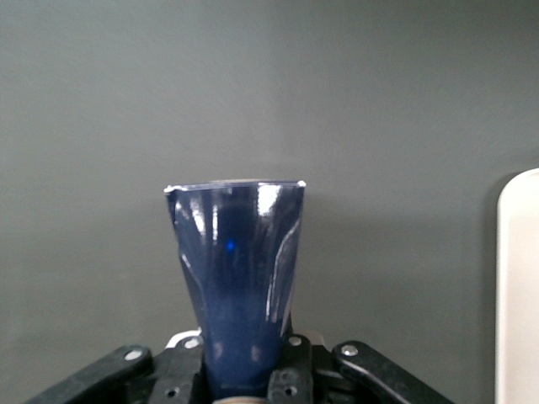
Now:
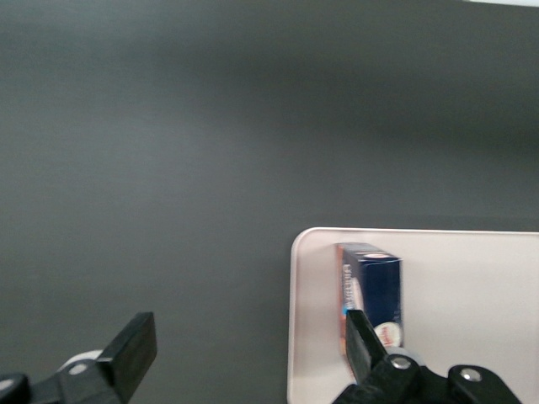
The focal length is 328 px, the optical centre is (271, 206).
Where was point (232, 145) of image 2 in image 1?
[359, 67]
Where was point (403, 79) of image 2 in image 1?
out of view
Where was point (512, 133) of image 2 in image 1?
out of view
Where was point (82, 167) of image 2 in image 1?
[146, 122]
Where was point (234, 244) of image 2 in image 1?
[371, 213]
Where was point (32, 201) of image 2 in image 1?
[83, 178]
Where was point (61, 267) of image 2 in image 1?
[134, 265]
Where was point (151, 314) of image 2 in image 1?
on the gripper
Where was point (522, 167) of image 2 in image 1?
out of view
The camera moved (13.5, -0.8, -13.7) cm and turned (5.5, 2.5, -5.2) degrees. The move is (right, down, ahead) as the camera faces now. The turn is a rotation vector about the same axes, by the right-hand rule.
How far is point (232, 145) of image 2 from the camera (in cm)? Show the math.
In image 1: (359, 67)
Lens distortion: small
Corrected for the turn = (359, 67) rotated by (-5.5, -2.5, 5.2) degrees = (351, 111)
Shift in x = 351 − 232 = 119 px
Pixels from centre = 351 − 271 = 80 px
Depth = (focal length × move right − pixels from centre × move ahead) / shift = (328 × 13.5 − 80 × (-13.7)) / 119 = (4428 − (-1096)) / 119 = 5524 / 119 = 46.4 cm
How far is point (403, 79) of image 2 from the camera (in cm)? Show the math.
In image 1: out of view, so can't triangulate
Estimated depth ≈ 46.2 cm
